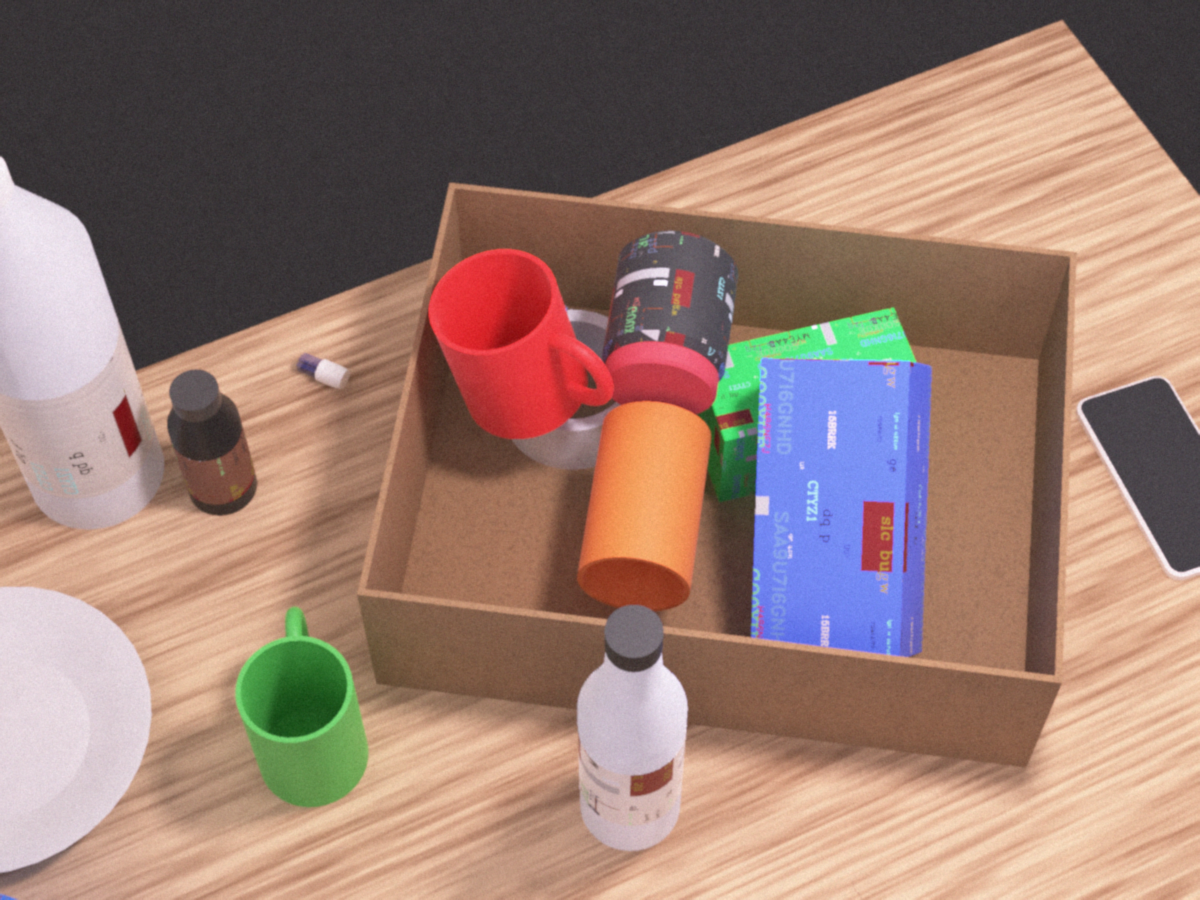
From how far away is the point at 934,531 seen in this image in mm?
1385

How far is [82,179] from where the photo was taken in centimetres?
259.9

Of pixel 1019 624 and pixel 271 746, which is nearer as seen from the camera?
pixel 271 746

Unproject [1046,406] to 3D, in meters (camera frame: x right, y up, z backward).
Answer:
(0.286, 0.028, -1.382)

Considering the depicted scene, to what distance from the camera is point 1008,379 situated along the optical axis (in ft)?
4.742

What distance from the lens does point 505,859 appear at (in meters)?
1.275

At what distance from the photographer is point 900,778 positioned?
130.0cm

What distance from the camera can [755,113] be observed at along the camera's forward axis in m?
2.649

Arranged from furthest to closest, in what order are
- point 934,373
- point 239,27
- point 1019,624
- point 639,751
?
point 239,27 > point 934,373 > point 1019,624 > point 639,751

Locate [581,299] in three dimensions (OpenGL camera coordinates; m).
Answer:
(-0.013, 0.102, -1.469)

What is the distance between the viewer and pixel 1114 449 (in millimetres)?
1410

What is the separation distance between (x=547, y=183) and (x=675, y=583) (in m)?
1.349

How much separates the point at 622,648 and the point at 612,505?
8.03 inches

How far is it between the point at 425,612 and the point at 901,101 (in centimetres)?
58.0

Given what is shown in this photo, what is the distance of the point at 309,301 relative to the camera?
8.218 feet

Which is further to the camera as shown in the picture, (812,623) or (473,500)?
(473,500)

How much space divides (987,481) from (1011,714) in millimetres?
208

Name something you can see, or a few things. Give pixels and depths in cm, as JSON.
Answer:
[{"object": "mug", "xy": [526, 369], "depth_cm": 128.9}, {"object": "bottle", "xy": [631, 736], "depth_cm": 114.8}]
